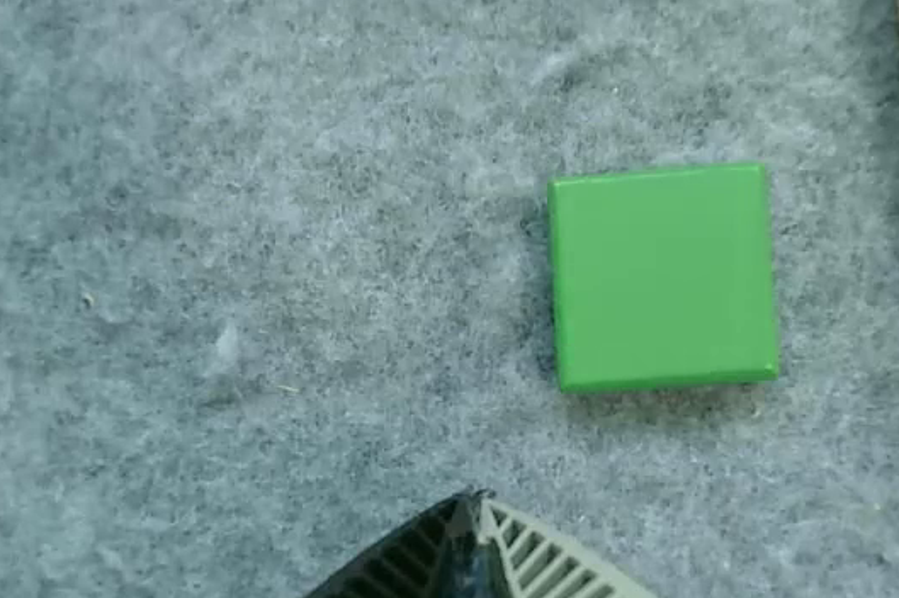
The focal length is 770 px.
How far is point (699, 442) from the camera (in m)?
0.129
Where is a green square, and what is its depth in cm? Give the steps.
Pixel: (663, 274)
Opposite edges: (553, 283), (771, 271)
Size in the image = √((771 − 553)² + (283 − 271)²) = 218 px
Real size ≈ 3.4 cm
Depth = focal length × real size ÷ size in the image = 770 × 3.4 ÷ 218 = 12.0 cm
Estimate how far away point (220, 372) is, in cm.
13.9
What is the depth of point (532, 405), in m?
0.132
